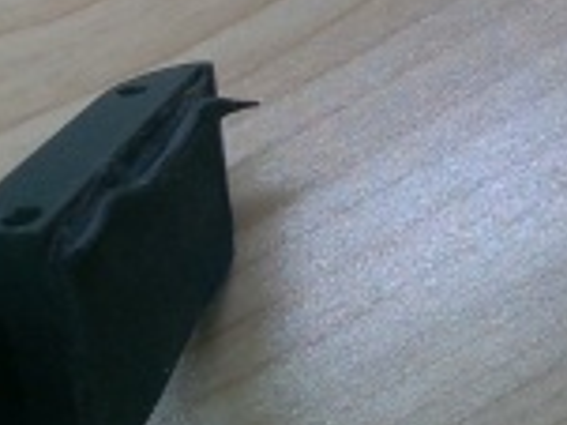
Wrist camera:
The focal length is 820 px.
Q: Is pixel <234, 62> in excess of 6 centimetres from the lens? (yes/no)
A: Yes.
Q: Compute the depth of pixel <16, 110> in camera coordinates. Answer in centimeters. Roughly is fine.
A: ~12 centimetres.
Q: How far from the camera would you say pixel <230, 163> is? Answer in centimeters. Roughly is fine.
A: ~11 centimetres.
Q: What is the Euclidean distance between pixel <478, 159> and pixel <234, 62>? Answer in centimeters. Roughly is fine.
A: ~4 centimetres.
